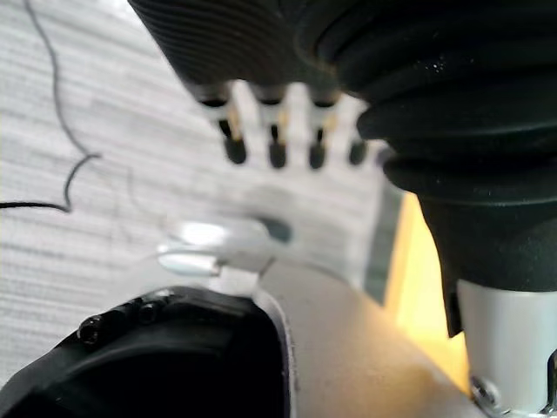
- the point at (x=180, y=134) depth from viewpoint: 51.7 cm.
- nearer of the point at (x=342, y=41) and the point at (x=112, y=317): The point at (x=342, y=41).
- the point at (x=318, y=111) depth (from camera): 13.1 cm.
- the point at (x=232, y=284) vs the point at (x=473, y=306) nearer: The point at (x=473, y=306).
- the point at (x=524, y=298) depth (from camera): 6.8 cm.
